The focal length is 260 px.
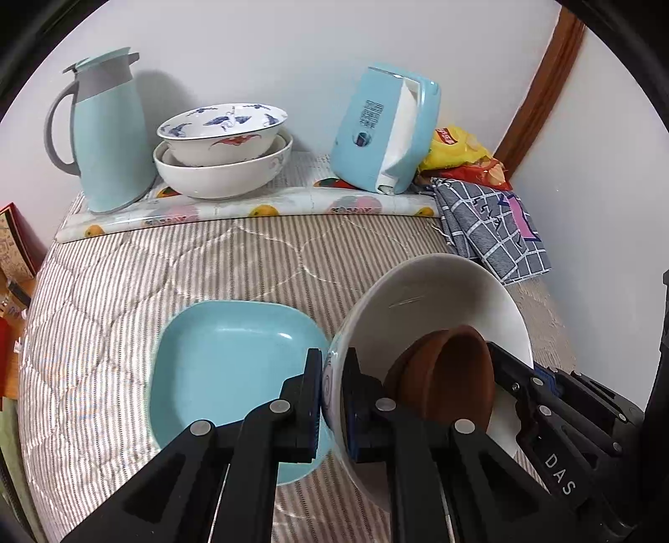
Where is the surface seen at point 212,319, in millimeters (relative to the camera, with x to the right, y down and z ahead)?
(-101, 25, 204)

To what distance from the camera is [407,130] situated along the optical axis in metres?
0.28

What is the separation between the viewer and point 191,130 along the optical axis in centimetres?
29.5

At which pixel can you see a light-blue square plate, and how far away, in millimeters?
[226,368], 201 millimeters

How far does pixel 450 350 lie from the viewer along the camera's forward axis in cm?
12.1

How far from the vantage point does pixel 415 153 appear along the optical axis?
27.3 cm

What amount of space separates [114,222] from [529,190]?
871 millimetres

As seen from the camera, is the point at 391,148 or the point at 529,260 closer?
the point at 391,148

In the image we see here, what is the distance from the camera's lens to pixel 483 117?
0.43m

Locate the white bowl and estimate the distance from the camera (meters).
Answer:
(439, 288), 0.127 meters

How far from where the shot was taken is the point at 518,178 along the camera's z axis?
0.52 m

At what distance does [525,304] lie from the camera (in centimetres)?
35.0

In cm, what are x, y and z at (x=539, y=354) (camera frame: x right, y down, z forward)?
(33.0, 10.1, 29.8)

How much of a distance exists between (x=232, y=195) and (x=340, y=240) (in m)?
0.15

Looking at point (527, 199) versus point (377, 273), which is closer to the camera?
point (377, 273)

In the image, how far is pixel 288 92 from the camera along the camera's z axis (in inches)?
13.11

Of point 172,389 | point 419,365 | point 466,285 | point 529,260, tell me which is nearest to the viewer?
point 419,365

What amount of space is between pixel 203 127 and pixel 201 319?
31.5 centimetres

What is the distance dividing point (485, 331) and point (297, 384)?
0.11 meters
